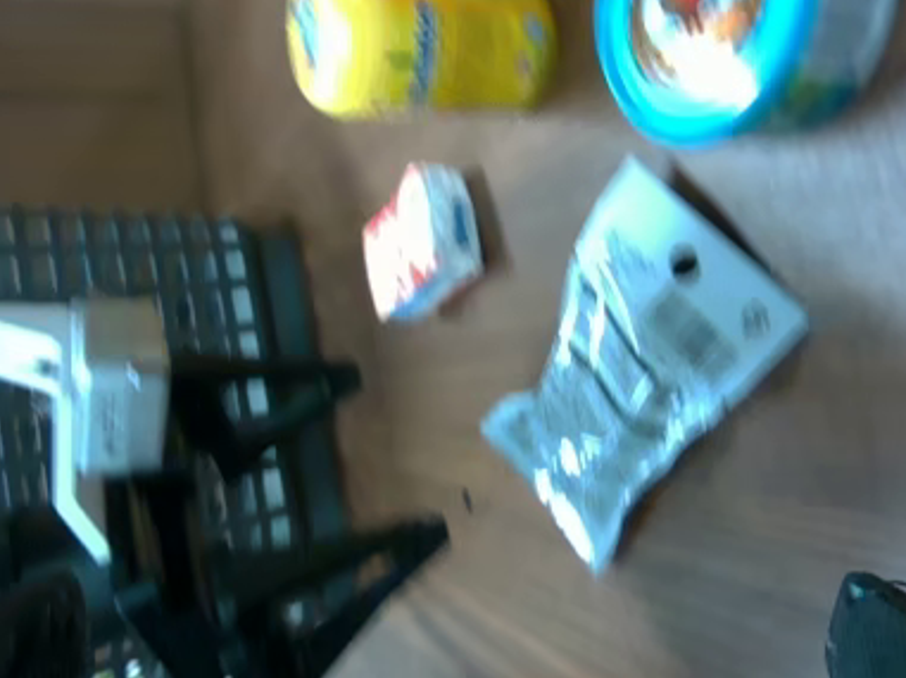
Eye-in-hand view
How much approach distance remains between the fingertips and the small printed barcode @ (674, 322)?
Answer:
14.8 cm
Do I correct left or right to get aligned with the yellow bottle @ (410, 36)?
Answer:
left
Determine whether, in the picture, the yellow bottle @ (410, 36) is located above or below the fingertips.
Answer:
above
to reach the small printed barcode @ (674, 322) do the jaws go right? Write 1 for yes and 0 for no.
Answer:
1
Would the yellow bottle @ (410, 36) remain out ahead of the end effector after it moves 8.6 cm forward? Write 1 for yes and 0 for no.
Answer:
1
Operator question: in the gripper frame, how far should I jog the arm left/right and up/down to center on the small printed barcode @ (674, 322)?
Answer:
6.6 cm right and 2.8 cm down
